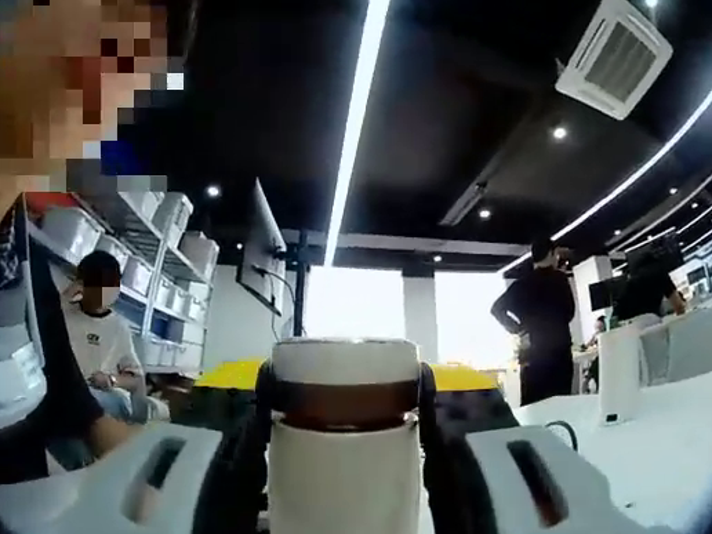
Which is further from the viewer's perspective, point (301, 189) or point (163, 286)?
point (301, 189)

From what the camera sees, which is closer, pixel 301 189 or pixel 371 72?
pixel 371 72

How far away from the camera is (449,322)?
197.30 inches

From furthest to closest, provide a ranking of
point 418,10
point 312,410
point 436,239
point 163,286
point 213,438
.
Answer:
point 436,239 > point 163,286 > point 418,10 > point 312,410 > point 213,438

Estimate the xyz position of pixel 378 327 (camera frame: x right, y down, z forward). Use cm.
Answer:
(38.9, 103.2, 486.8)

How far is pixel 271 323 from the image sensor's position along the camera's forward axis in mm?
4417

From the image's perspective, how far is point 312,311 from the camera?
479.7 cm

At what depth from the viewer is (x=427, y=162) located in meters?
2.941

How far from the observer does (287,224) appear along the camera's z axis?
162.62 inches

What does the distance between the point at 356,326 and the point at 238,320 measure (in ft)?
6.391

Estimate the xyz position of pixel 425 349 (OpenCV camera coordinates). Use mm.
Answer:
(1203, 1444, 4809)

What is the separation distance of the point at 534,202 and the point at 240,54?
392.8 cm

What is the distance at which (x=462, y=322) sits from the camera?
16.484 feet

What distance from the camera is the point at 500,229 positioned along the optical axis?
13.936ft

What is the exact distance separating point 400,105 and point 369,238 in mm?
2497

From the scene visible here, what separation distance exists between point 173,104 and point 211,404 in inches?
118.81

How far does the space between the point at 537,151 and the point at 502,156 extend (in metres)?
0.429

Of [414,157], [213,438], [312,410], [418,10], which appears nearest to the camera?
[213,438]

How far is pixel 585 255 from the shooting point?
4.805 m

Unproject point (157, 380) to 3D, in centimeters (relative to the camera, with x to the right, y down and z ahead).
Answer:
(-196.3, 122.2, 229.7)

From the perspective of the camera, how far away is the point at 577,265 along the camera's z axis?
16.537 ft

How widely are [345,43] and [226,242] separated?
394.3 centimetres

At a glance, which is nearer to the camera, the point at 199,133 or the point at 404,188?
the point at 199,133
